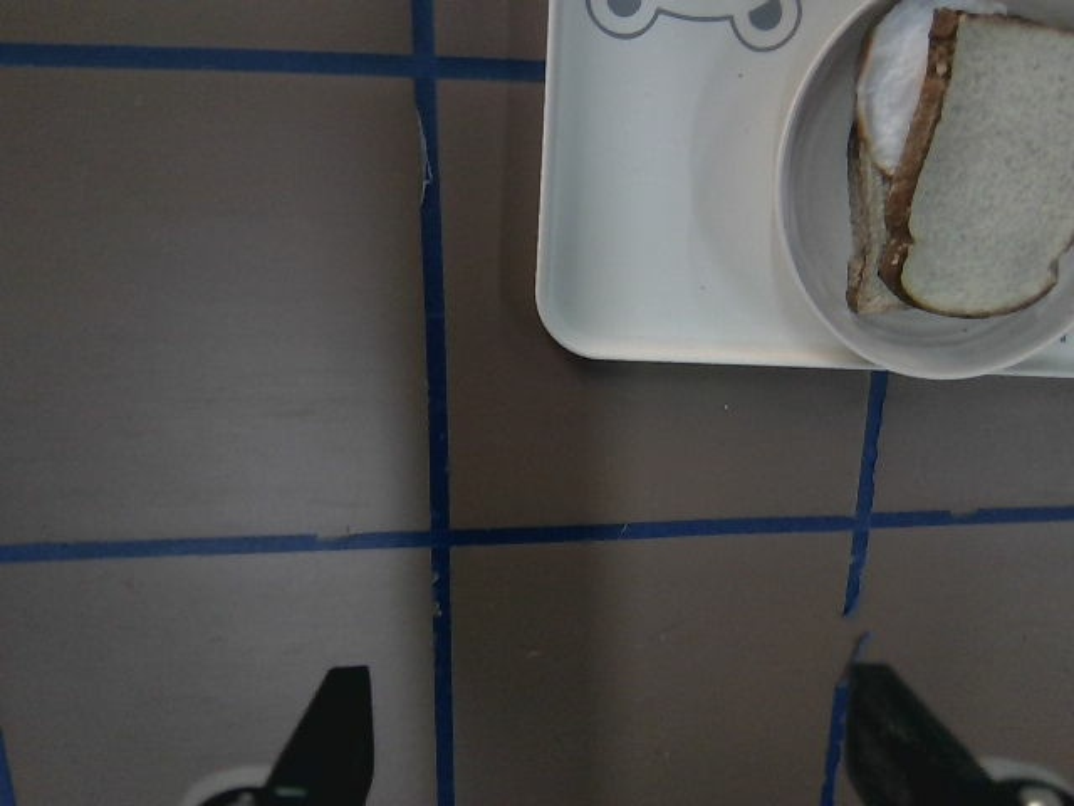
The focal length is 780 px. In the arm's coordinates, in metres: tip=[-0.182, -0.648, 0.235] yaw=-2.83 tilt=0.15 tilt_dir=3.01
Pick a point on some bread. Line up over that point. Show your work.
Bread: at (975, 234)
Going straight down, the gripper lands at: (500, 431)
Offset right in the picture ≈ 0.224 m
Offset up in the picture ≈ 0.096 m
Picture right, in the arm's axes = (cos(yaw), sin(yaw)) = (cos(-2.83), sin(-2.83)) = (-0.952, -0.307)
Picture up, in the arm's axes = (-sin(yaw), cos(yaw)) = (0.307, -0.952)
Move = offset right × picture right + offset up × picture up = 0.224 × (-0.952, -0.307) + 0.096 × (0.307, -0.952) = (-0.184, -0.160) m
Goal = tip + move = (-0.182, -0.648) + (-0.184, -0.160) = (-0.366, -0.808) m
Length of the move = √((-0.184)² + (-0.160)²) = 0.244 m
Already lined up (within 0.02 m)? 0.244 ≥ 0.02, so no
